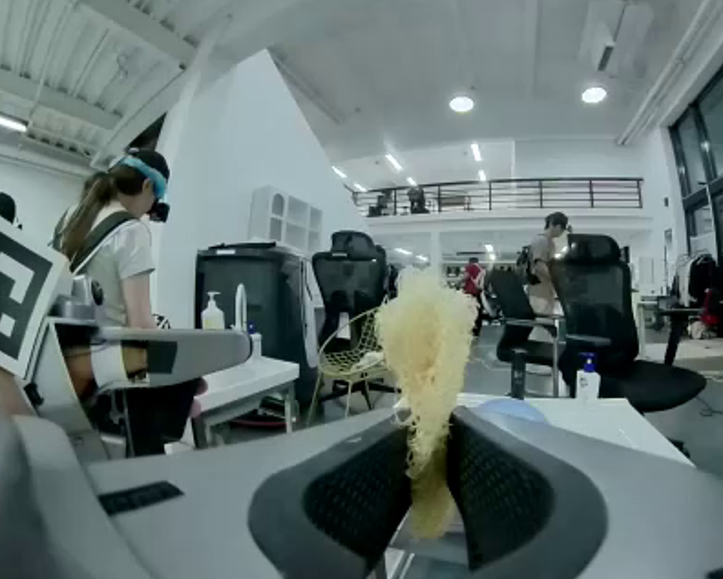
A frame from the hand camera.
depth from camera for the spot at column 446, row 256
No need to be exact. 602 centimeters
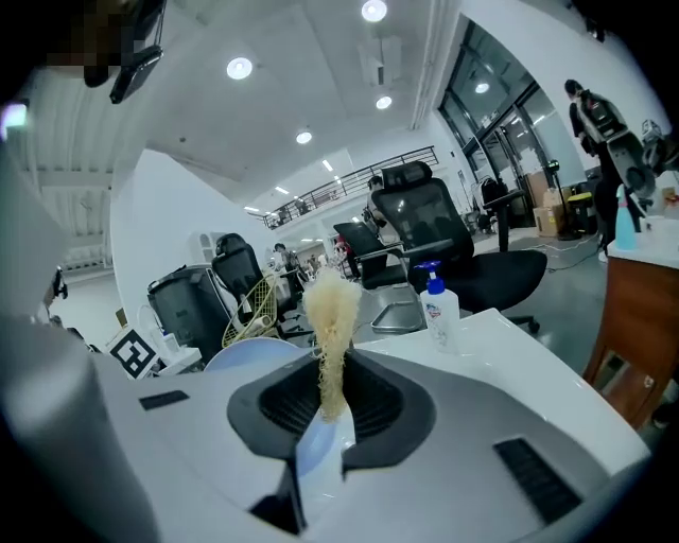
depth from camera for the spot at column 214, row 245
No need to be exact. 236 centimeters
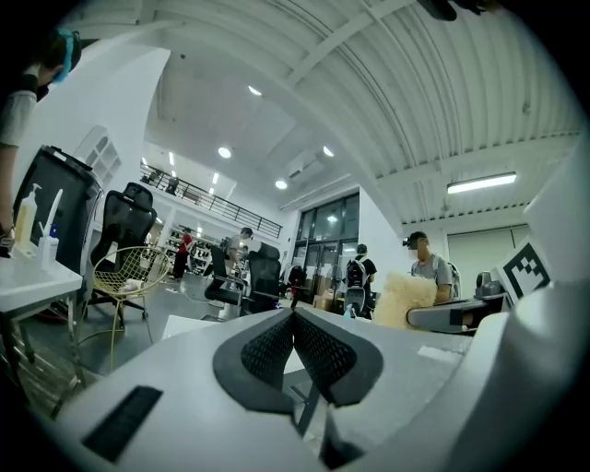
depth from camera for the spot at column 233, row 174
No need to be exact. 556 centimeters
